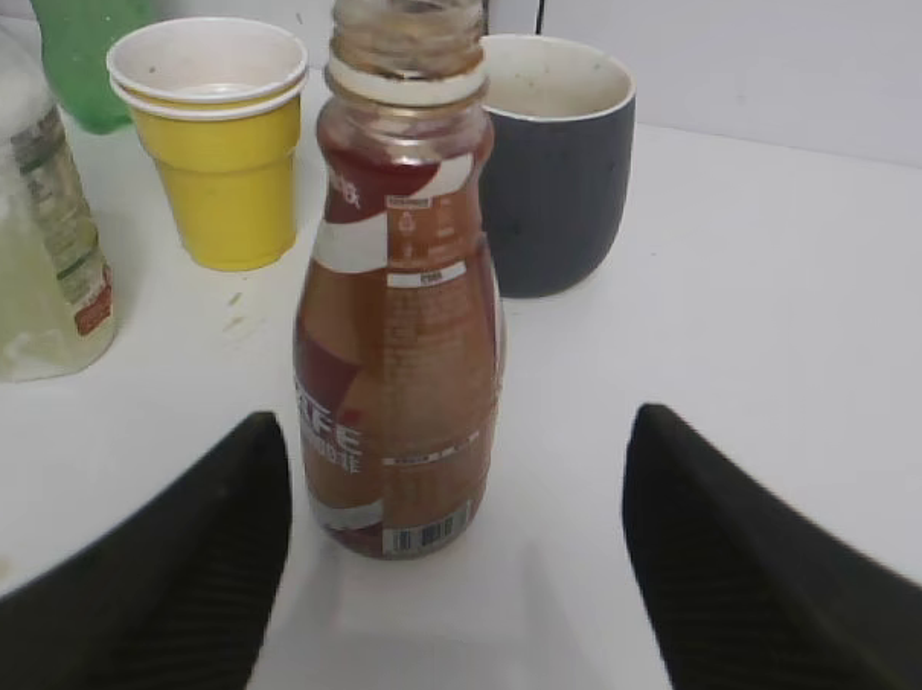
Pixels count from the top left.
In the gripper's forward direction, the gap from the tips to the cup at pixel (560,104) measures 236 millimetres.
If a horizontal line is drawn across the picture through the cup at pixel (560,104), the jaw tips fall below it.
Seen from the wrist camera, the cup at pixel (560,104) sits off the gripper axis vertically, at 21 millimetres up.
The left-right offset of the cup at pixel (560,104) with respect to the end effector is 47 millimetres right.
